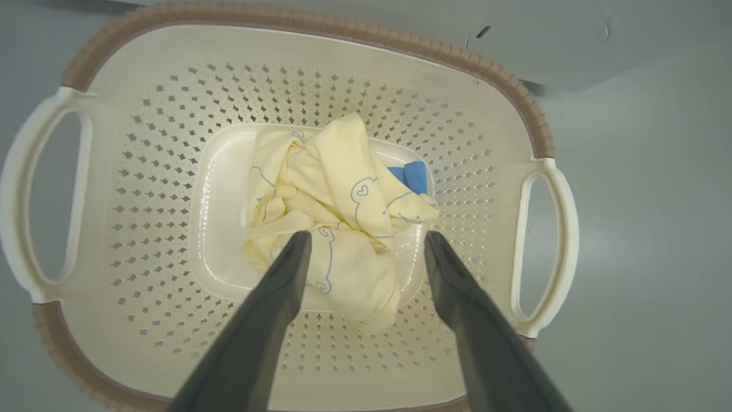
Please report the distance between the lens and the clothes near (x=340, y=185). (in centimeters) 25.5 cm
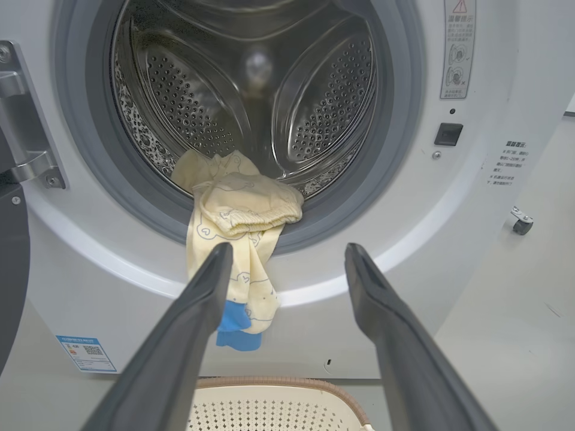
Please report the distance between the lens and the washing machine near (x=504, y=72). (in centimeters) 23.7 cm
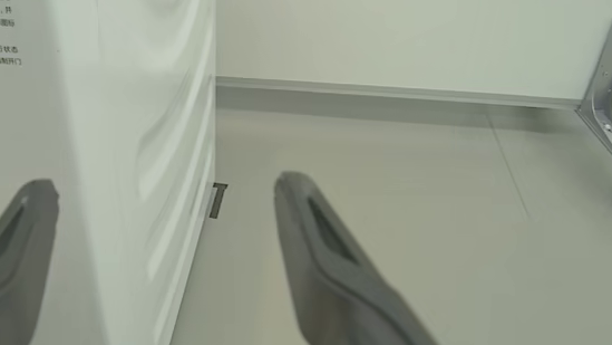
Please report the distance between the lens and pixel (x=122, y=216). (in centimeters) 37.2 cm
